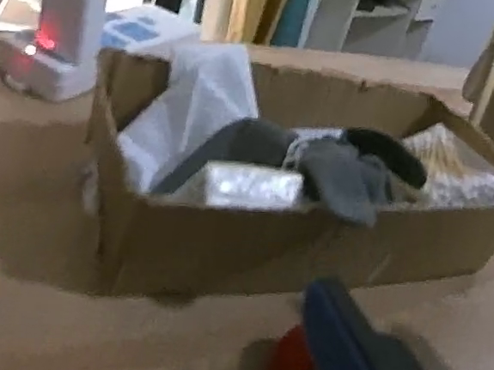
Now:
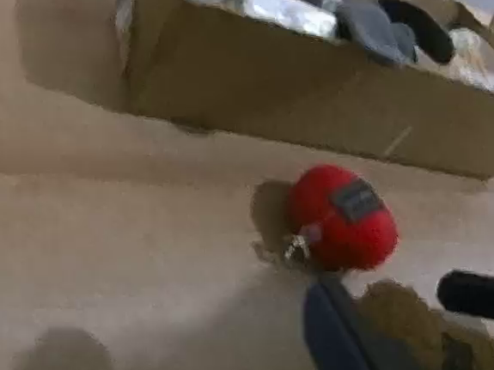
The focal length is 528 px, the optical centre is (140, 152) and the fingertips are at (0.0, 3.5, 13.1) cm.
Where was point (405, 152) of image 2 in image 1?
[387, 276]
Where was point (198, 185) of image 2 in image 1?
[183, 362]
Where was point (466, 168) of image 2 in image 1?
[452, 270]
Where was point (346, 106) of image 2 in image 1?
[322, 254]
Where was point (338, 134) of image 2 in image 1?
[318, 276]
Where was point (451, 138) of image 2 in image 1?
[432, 255]
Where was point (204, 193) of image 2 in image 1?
[189, 369]
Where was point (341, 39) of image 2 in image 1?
[308, 201]
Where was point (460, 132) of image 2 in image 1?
[440, 246]
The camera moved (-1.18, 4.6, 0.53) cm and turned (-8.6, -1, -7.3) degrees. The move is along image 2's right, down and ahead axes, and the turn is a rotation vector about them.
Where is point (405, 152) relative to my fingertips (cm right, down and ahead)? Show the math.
Match in image 1: (387, 276)
Lens distortion: too large to triangulate
Depth by eye: about 27.2 cm
Right of the camera: about 15.0 cm
Down from the camera: about 0.0 cm
Offset = (right, down, depth) - fingertips = (15.0, 0.0, 27.2) - (0.0, 3.5, 13.1) = (15.0, -3.5, 14.1) cm
Would the fingertips close on that exact spot? no
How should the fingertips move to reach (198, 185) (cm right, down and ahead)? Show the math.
Match in image 1: (183, 362)
Lens distortion: too large to triangulate
Depth by eye: about 22.2 cm
Right of the camera = (x - centre x) * depth / focal length = (198 - 140) * 22.2 / 528 = 2.4 cm
Down from the camera = (y - centre y) * depth / focal length = (185 - 152) * 22.2 / 528 = 1.4 cm
Offset = (right, down, depth) - fingertips = (2.4, 1.4, 22.2) - (0.0, 3.5, 13.1) = (2.4, -2.1, 9.1) cm
Would the fingertips close on that exact spot? no
